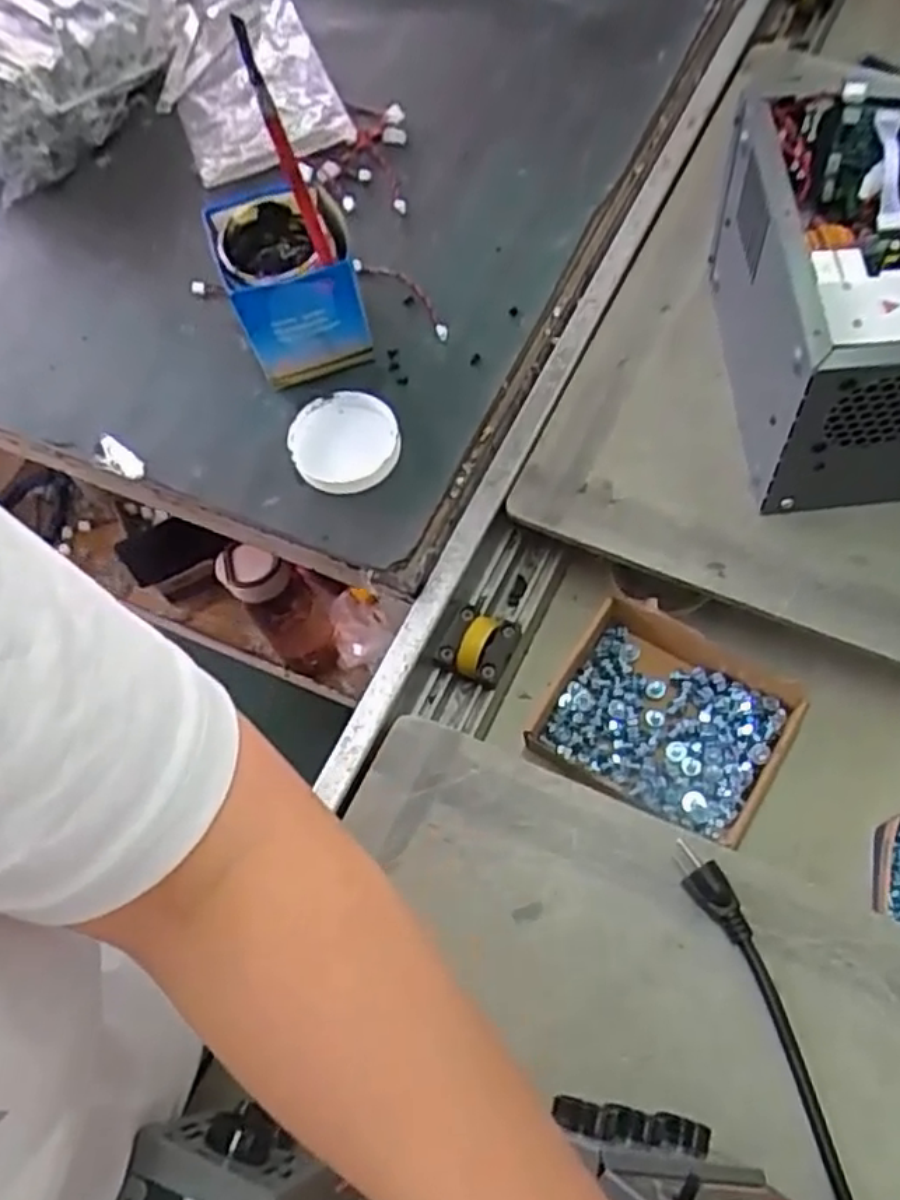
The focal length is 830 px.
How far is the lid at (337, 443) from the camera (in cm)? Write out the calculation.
Endpoints: (286, 441), (402, 441)
Real size: about 9.3 cm
Apparent size = 402 - 286 = 116 px
Depth = focal length * real size / apparent size = 830 * 9.3 / 116 = 66.5 cm
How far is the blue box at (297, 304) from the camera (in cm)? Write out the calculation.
Endpoints: (264, 184), (322, 377)
Real size: about 16.2 cm
Apparent size = sqrt((322 - 264)^2 + (377 - 184)^2) = 202 px
Depth = focal length * real size / apparent size = 830 * 16.2 / 202 = 66.6 cm
